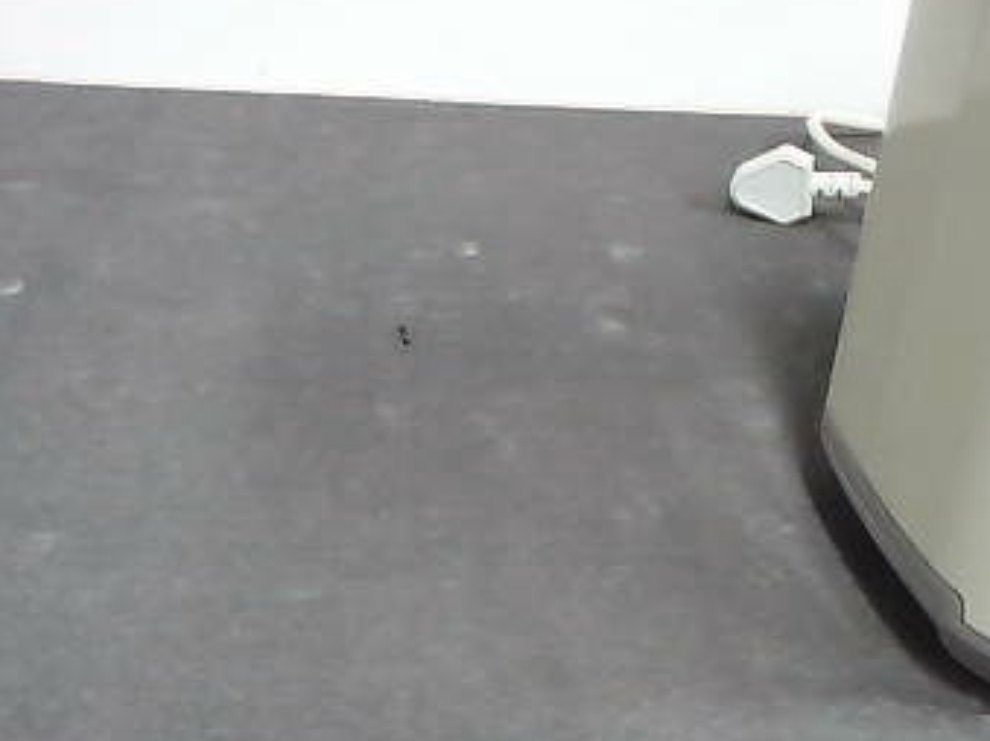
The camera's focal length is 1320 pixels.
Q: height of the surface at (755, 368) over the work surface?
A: 0 millimetres
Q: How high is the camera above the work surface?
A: 214 millimetres
